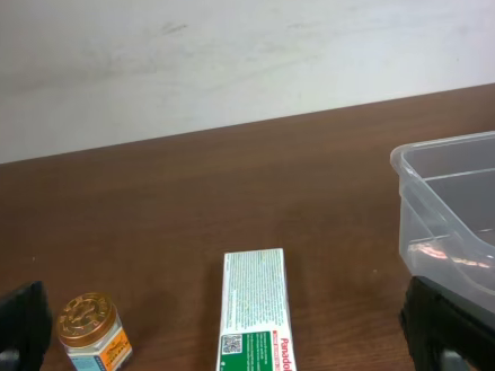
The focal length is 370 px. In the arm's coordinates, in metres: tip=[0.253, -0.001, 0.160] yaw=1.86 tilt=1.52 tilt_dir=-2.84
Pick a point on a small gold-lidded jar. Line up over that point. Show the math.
Small gold-lidded jar: at (89, 329)
Going straight down, the gripper lands: below the picture
Offset right in the picture ≈ -0.110 m
Offset up in the picture ≈ 0.090 m
Picture right, in the arm's axes = (cos(yaw), sin(yaw)) = (cos(1.86), sin(1.86)) = (-0.285, 0.958)
Picture up, in the arm's axes = (-sin(yaw), cos(yaw)) = (-0.958, -0.285)
Move = offset right × picture right + offset up × picture up = -0.110 × (-0.285, 0.958) + 0.090 × (-0.958, -0.285) = (-0.055, -0.131) m
Goal = tip + move = (0.253, -0.001) + (-0.055, -0.131) = (0.198, -0.132) m
Distance to move = √((-0.055)² + (-0.131)²) = 0.142 m
Already lined up (within 0.02 m)? 0.142 ≥ 0.02, so no
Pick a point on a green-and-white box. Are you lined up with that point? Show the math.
Green-and-white box: at (255, 330)
Going straight down, the gripper lands: below the picture
Offset right in the picture ≈ -0.003 m
Offset up in the picture ≈ 0.096 m
Picture right, in the arm's axes = (cos(yaw), sin(yaw)) = (cos(1.86), sin(1.86)) = (-0.285, 0.958)
Picture up, in the arm's axes = (-sin(yaw), cos(yaw)) = (-0.958, -0.285)
Move = offset right × picture right + offset up × picture up = -0.003 × (-0.285, 0.958) + 0.096 × (-0.958, -0.285) = (-0.091, -0.030) m
Goal = tip + move = (0.253, -0.001) + (-0.091, -0.030) = (0.162, -0.031) m
Distance to move = √((-0.091)² + (-0.030)²) = 0.096 m
Lined up (within 0.02 m)? 0.096 ≥ 0.02, so no
